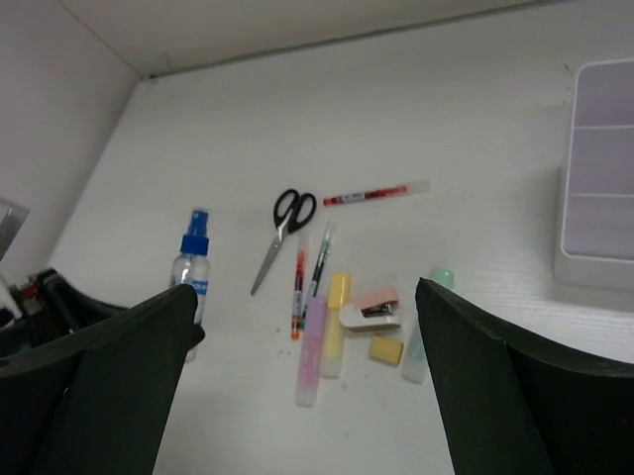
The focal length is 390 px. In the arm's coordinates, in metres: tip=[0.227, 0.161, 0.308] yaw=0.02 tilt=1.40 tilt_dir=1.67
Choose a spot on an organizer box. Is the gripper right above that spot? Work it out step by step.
Organizer box: at (594, 197)
Where the gripper would land: (429, 391)
Error right in the image ~ 0.165 m
Error up in the image ~ 0.127 m
Image right, in the arm's axes = (cos(yaw), sin(yaw)) = (cos(0.02), sin(0.02)) = (1.000, 0.020)
Image up, in the arm's axes = (-sin(yaw), cos(yaw)) = (-0.020, 1.000)
Move = error right * image right + error up * image up = 0.165 * (1.000, 0.020) + 0.127 * (-0.020, 1.000) = (0.162, 0.130) m
New position = tip + move = (0.227, 0.161) + (0.162, 0.130) = (0.389, 0.291) m
Length of the move = sqrt(0.162**2 + 0.130**2) = 0.208 m
Lined up (within 0.02 m)? 0.208 >= 0.02, so no
